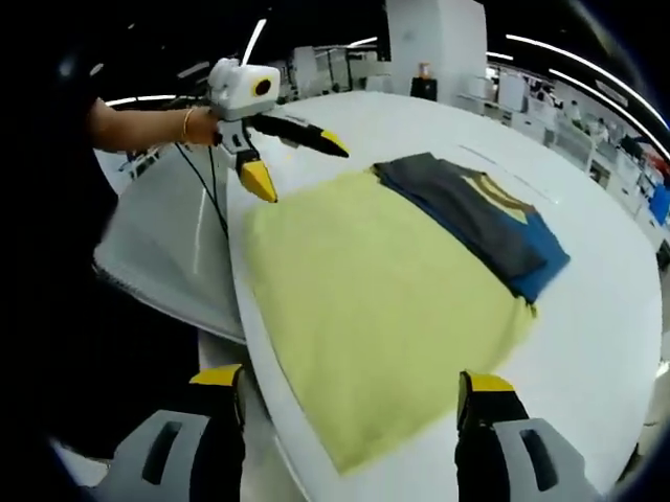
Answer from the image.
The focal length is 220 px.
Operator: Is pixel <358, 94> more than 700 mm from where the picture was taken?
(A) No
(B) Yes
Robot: B
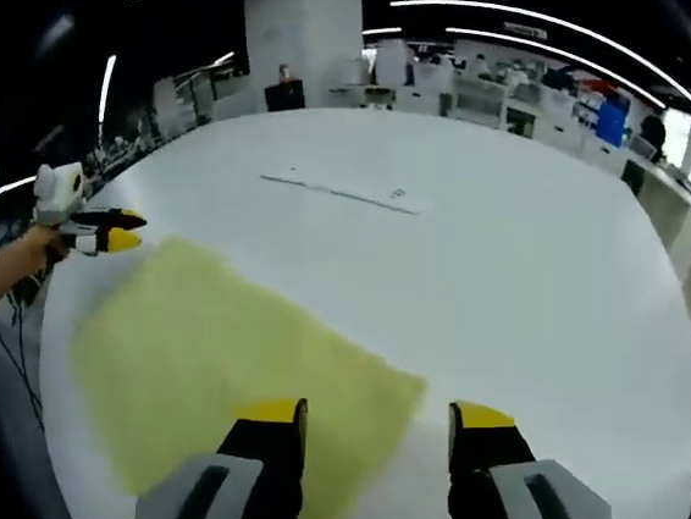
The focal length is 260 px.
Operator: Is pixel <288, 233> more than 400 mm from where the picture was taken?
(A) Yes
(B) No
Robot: B
